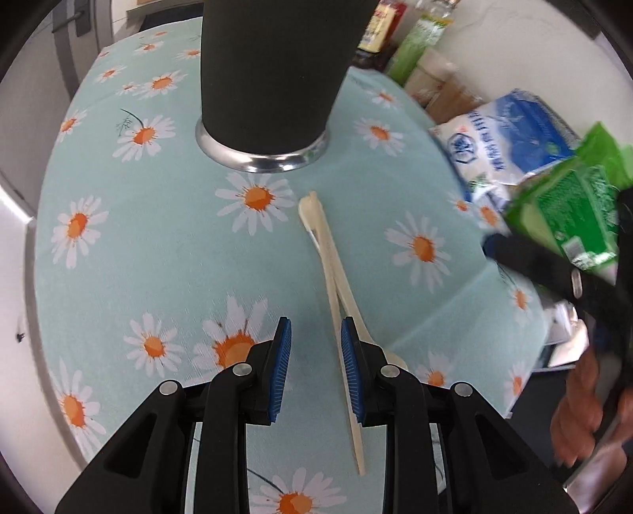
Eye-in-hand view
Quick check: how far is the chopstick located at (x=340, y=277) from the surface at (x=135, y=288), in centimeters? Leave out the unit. 13
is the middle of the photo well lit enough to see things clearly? yes, it's evenly lit and clear enough to make out the details.
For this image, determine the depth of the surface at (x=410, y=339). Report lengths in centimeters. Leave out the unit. 15
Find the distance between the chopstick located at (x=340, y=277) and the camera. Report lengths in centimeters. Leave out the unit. 15
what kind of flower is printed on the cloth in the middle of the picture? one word daisy
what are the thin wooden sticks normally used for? picking up food
